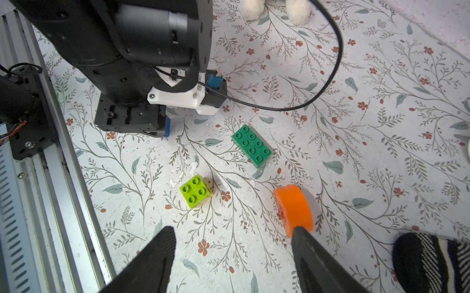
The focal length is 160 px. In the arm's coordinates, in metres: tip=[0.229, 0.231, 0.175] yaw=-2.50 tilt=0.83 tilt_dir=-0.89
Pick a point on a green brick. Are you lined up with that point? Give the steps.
Green brick: pixel (257, 151)
Where the gripper would land if it went straight down: (238, 221)
Gap right in the image ≈ 0.030 m
Gap up in the image ≈ 0.097 m
Image right, in the arm's axes = (cos(yaw), sin(yaw)) = (cos(-2.50), sin(-2.50)) = (-0.801, -0.598)
Image up, in the arm's axes = (-sin(yaw), cos(yaw)) = (0.598, -0.801)
Move = gap right × image right + gap up × image up = 0.030 × (-0.801, -0.598) + 0.097 × (0.598, -0.801) = (0.034, -0.096) m
Target = tip + move = (0.229, 0.231) + (0.034, -0.096) = (0.263, 0.135) m
Distance to move = √(0.034² + (-0.096)²) = 0.102 m
Lined up (within 0.02 m)? 0.102 ≥ 0.02, so no
